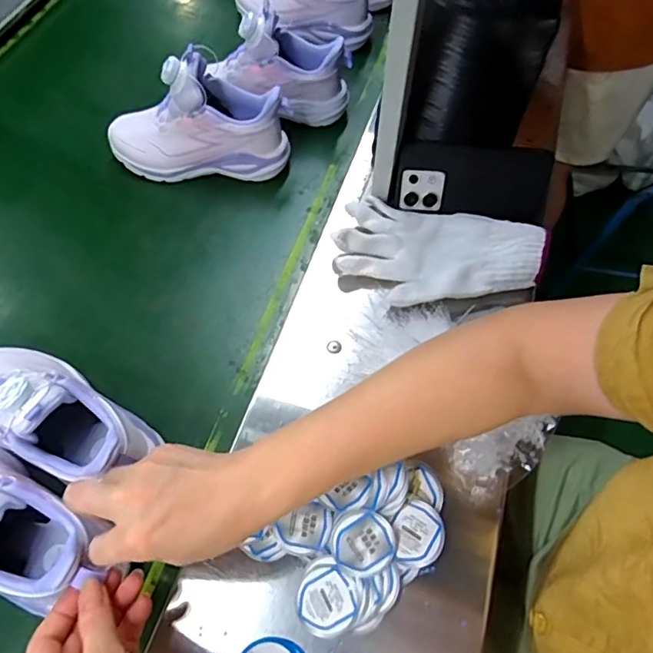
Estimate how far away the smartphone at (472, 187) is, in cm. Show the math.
Opposite edges: (394, 172), (548, 187)
Physical size across the line of sight ≈ 16.6 cm
Size in the image = √((548 - 394)² + (187 - 172)²) = 155 px
Focal length ≈ 510 px
Distance = focal length × physical size / size in the image = 510 × 16.6 / 155 = 54.6 cm
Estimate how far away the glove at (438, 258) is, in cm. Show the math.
Opposite edges: (333, 237), (537, 274)
Physical size across the line of sight ≈ 21.6 cm
Size in the image = √((537 - 333)² + (274 - 237)²) = 207 px
Distance = focal length × physical size / size in the image = 510 × 21.6 / 207 = 53.2 cm
